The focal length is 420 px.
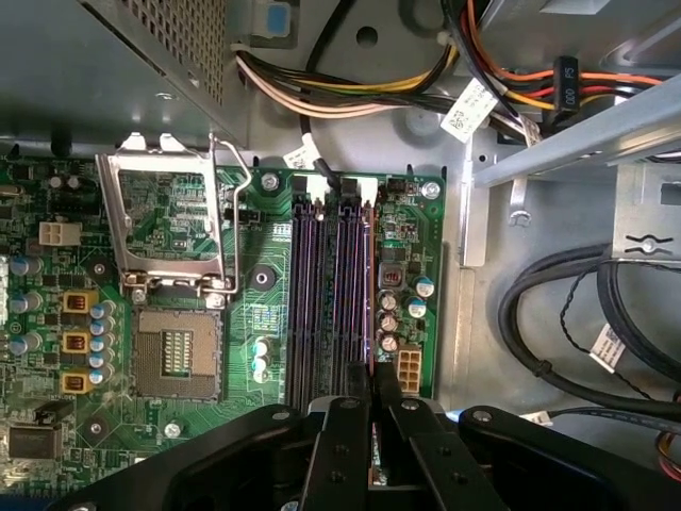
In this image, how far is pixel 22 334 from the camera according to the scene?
19.2 cm

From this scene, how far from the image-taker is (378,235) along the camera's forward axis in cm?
18.8

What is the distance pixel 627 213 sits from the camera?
0.147m

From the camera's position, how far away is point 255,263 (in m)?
0.191

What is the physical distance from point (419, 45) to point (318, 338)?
0.143 m

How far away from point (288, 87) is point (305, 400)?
0.452 feet

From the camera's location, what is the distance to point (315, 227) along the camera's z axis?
0.185 metres

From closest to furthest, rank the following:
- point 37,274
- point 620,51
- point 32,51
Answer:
point 32,51 → point 620,51 → point 37,274

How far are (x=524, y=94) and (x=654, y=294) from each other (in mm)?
122

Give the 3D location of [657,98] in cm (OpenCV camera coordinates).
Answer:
(6.0, -3.1, 7.9)

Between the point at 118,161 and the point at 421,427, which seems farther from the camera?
the point at 118,161

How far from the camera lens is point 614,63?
0.560ft

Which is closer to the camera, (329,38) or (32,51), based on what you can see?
(32,51)

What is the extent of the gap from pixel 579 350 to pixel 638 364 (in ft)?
0.093

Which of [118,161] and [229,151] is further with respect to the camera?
[229,151]

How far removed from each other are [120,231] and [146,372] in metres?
0.065

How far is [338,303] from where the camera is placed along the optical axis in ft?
0.610

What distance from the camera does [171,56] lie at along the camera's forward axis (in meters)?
0.111

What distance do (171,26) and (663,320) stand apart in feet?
0.792

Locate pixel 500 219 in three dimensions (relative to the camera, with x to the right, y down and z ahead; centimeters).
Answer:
(7.7, -2.0, 20.4)

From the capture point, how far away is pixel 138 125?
6.18 inches

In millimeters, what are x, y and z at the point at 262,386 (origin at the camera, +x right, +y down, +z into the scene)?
(-37, 59, 195)

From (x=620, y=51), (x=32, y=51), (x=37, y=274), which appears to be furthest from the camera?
(x=37, y=274)
